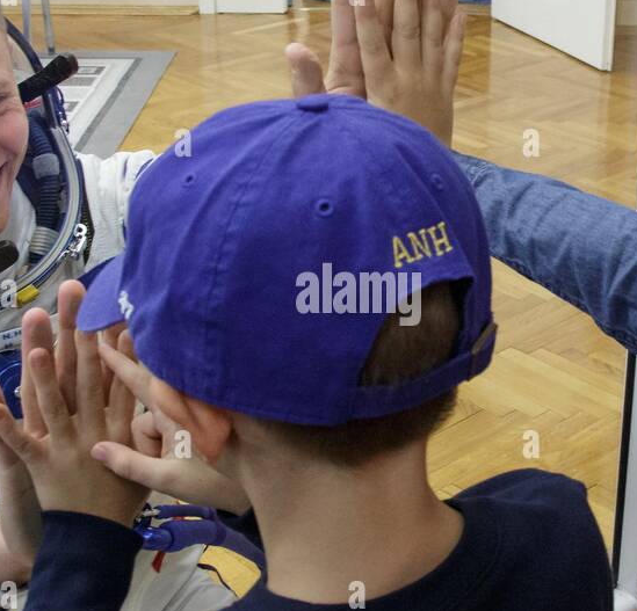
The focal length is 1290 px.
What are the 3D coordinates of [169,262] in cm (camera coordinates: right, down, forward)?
(-8, -2, 67)

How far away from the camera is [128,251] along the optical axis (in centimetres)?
73

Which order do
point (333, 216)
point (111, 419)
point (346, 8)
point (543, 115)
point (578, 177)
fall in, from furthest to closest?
point (543, 115) → point (578, 177) → point (346, 8) → point (111, 419) → point (333, 216)

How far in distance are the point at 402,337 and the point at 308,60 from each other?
1.01 ft

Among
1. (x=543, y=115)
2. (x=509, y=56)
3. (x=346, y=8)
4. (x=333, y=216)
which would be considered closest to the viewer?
(x=333, y=216)

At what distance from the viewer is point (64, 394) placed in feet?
2.55

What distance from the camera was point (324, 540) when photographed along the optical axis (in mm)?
693

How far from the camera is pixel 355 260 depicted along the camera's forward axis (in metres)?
0.65

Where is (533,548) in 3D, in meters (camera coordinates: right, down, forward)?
(0.12, 0.14, 0.74)

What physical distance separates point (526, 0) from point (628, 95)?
2481 mm

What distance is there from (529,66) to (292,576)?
3728 millimetres

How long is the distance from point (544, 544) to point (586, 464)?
126 cm

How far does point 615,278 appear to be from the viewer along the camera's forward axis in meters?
1.03

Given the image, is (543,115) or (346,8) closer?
(346,8)

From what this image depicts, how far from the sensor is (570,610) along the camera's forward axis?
2.43 ft

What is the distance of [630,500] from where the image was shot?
1425mm

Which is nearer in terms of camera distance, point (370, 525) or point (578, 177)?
point (370, 525)

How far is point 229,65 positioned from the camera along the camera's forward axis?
4.78 meters

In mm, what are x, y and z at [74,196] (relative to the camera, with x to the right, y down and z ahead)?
(-238, -106, 1274)

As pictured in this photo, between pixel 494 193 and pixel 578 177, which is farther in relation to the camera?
pixel 578 177

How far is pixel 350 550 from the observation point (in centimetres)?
69

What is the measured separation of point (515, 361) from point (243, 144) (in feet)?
5.50

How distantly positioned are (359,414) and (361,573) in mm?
89
